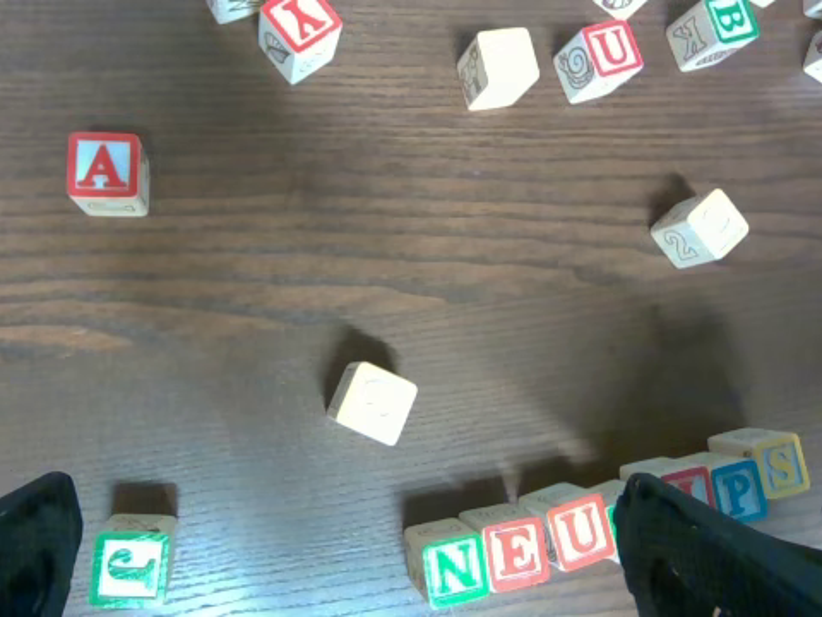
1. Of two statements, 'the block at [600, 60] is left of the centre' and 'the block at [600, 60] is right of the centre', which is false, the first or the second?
the first
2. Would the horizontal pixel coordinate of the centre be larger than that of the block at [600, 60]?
no
